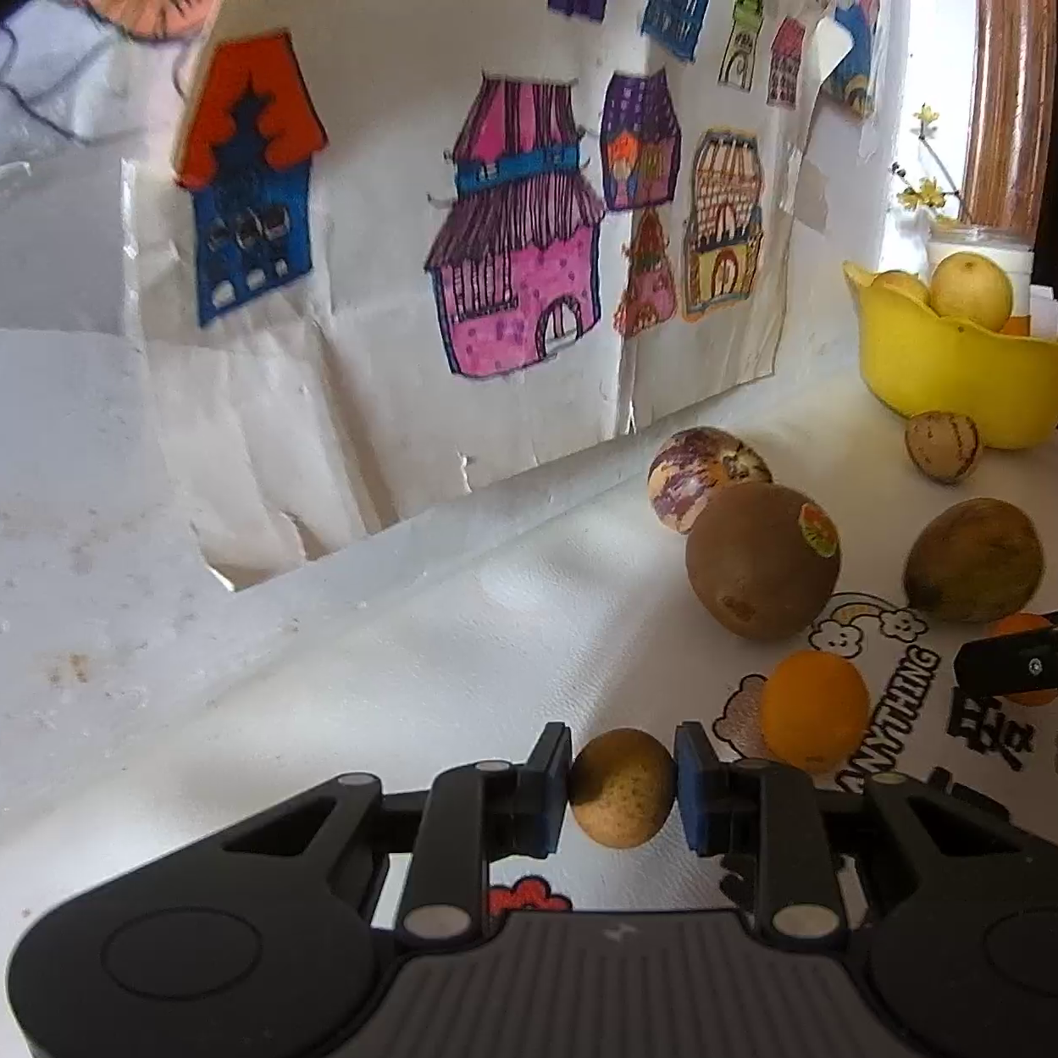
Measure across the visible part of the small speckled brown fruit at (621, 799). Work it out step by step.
Actual size ≈ 2.7 cm
Edges: (621, 728), (621, 848)
Apparent size = 848 - 728 = 120 px
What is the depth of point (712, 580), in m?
0.21
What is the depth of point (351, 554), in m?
0.21
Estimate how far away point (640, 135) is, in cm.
20.8
